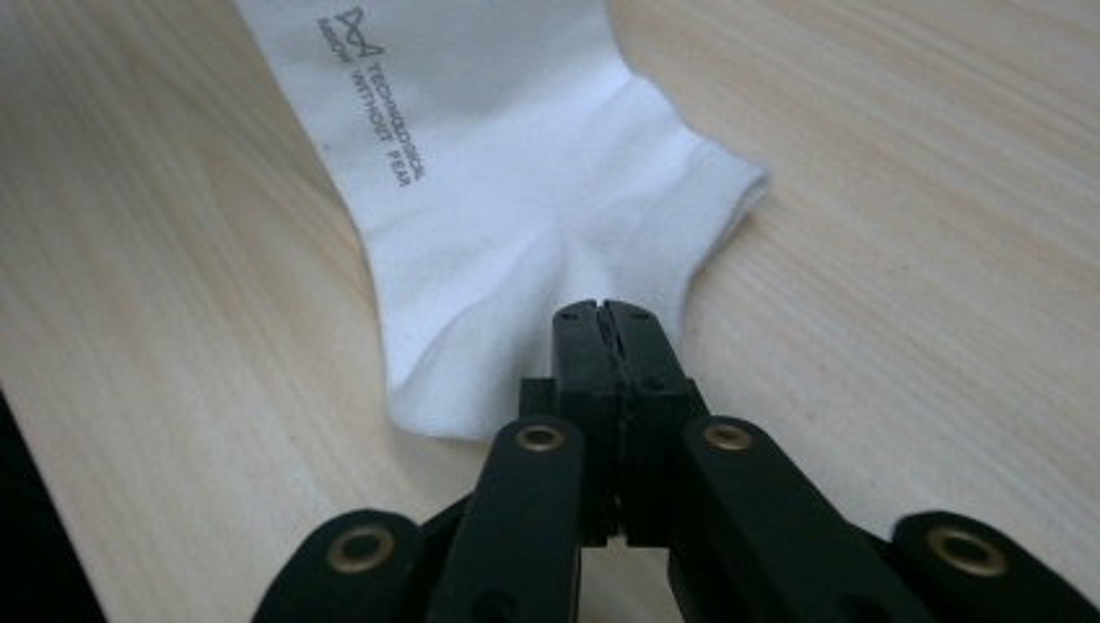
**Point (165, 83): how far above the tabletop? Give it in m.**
0.000 m.

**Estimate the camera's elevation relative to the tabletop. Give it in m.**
0.113 m.

